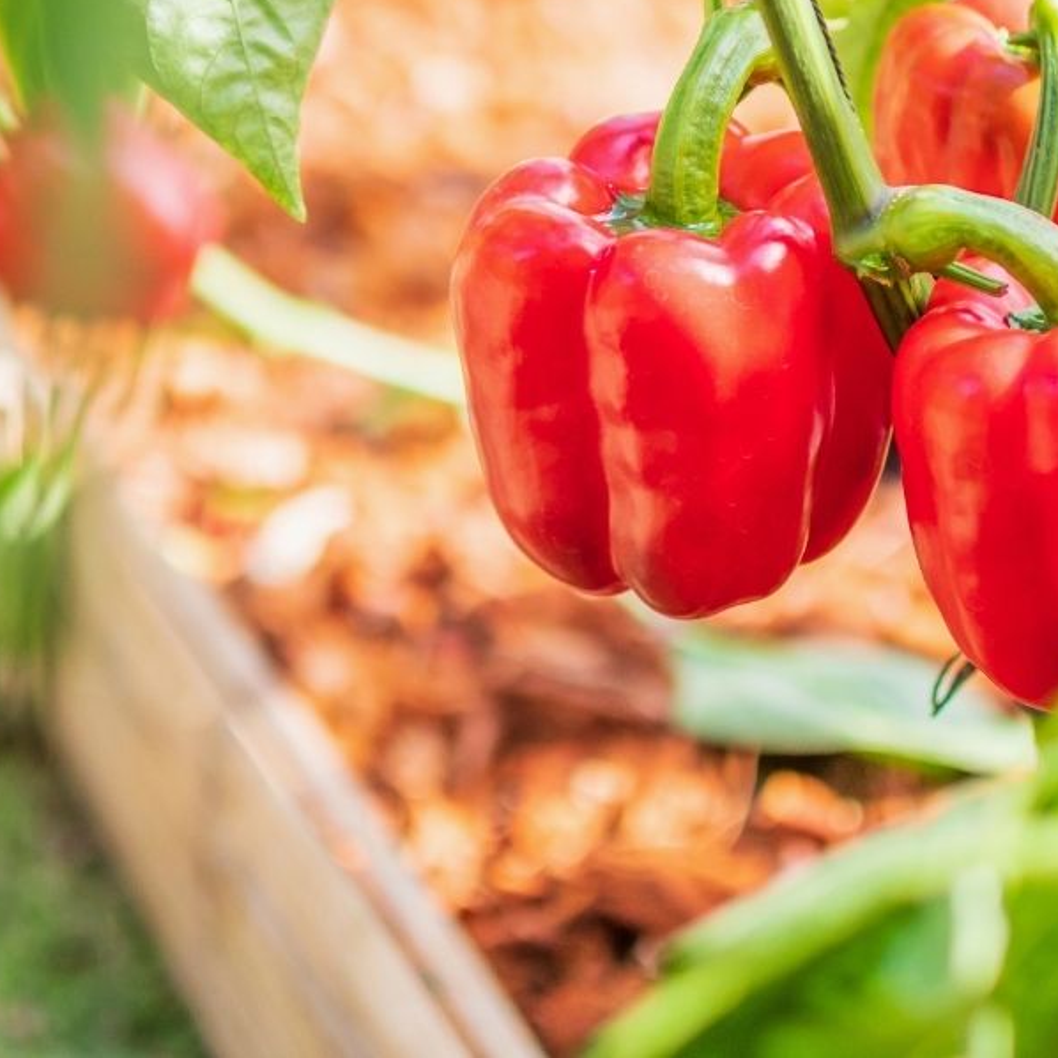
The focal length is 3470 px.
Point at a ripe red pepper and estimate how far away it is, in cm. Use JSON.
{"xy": [669, 358], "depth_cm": 64.3}
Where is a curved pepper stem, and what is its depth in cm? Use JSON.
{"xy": [988, 236], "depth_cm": 58.6}
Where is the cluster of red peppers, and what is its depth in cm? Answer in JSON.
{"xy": [995, 395], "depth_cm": 61.3}
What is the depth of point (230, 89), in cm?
53.1
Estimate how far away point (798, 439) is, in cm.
65.3
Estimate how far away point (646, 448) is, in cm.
65.4
